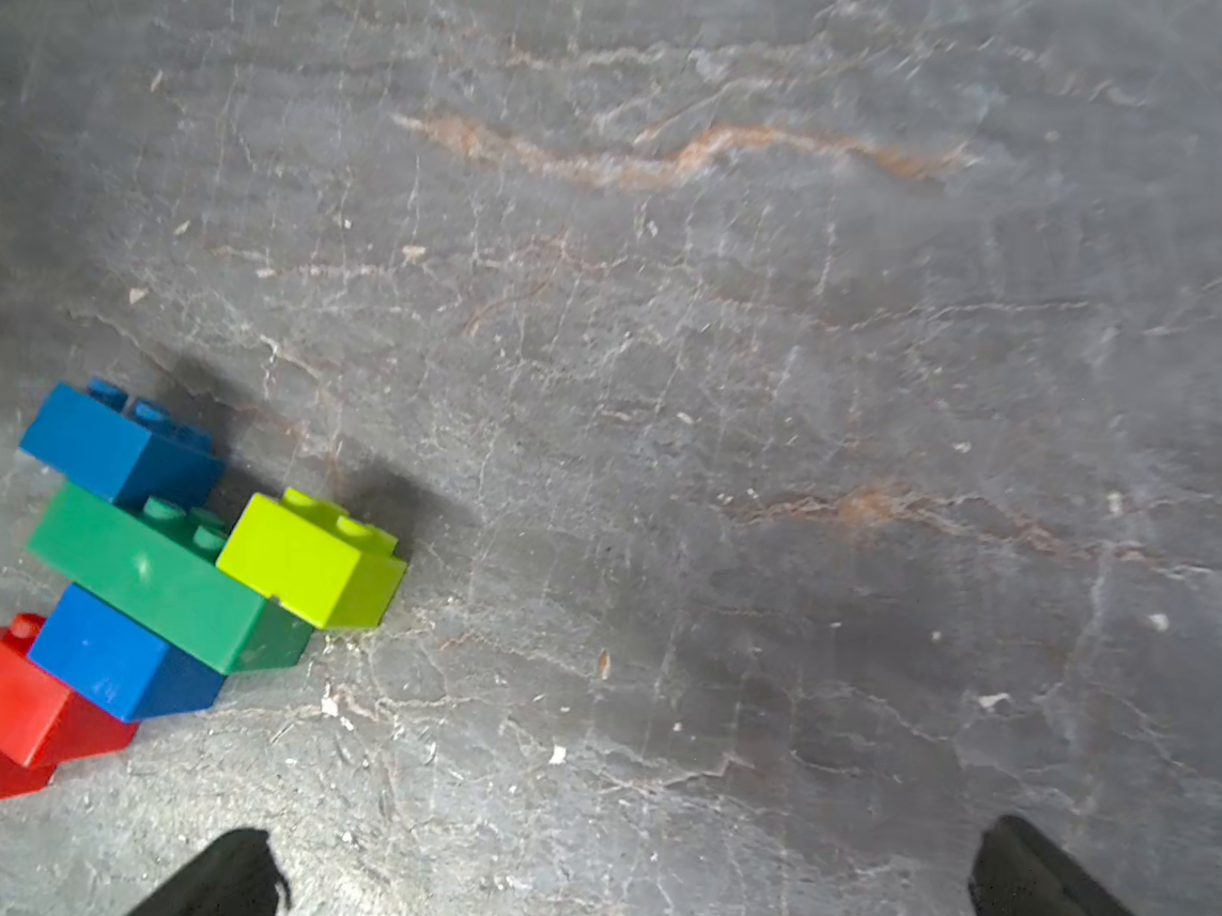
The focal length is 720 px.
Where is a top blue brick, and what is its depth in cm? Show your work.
Location: (117, 447)
Edge pixels: (98, 495), (153, 403)
Span in the image = √((153 − 98)² + (495 − 403)²) = 107 px
Actual span ≈ 2.6 cm
Depth = focal length × actual span / span in the image = 720 × 2.6 / 107 = 17.5 cm
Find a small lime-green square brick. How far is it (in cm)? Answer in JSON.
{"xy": [303, 554], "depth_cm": 17.3}
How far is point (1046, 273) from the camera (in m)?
0.21
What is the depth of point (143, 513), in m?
0.18
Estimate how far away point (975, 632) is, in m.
0.19
